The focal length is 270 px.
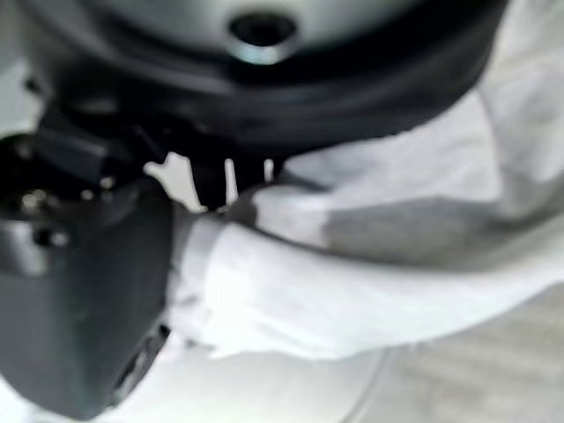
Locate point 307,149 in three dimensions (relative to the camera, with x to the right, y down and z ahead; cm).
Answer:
(0.7, -1.9, 7.0)

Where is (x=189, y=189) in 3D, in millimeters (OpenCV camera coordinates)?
(-62, -21, 180)

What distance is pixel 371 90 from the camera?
51 millimetres

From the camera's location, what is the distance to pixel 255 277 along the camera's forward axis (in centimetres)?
6.1

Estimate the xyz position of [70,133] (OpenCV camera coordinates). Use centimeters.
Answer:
(-3.2, -1.3, 4.0)

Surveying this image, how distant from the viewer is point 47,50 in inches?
1.81

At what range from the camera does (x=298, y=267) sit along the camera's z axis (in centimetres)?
6.0

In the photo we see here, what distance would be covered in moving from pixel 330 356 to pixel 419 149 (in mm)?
52

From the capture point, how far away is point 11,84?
0.987ft

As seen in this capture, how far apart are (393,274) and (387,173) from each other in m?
0.023

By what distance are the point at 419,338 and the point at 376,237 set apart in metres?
0.027

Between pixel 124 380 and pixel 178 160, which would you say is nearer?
pixel 124 380

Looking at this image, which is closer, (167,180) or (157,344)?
(157,344)

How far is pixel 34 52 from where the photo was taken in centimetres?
4.9

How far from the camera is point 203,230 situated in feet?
0.203

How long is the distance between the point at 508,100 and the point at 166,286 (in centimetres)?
8.8

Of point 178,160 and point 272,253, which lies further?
point 178,160

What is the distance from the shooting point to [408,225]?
0.060 m

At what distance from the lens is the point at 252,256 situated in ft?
0.202

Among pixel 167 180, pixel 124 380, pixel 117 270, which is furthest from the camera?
pixel 167 180

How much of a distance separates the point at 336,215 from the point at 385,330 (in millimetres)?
28

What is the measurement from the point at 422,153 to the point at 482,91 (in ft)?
0.067

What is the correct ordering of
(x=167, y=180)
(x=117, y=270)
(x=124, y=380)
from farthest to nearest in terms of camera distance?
(x=167, y=180) > (x=124, y=380) > (x=117, y=270)
